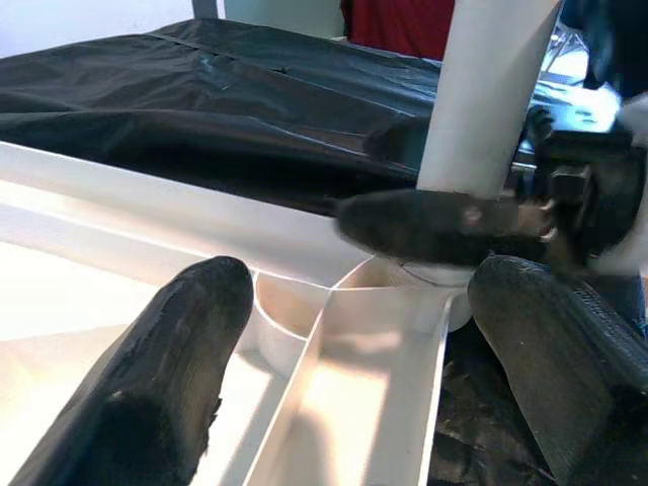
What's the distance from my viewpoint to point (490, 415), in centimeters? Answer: Somewhere near 17.3 centimeters.
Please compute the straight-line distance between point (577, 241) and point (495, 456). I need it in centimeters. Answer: Approximately 9.1 centimeters.
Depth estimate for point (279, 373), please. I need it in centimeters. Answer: Around 17.8 centimeters.
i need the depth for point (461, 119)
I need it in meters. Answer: Around 0.175 meters.
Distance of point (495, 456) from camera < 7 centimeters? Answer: No.
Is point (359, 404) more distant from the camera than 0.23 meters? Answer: No.
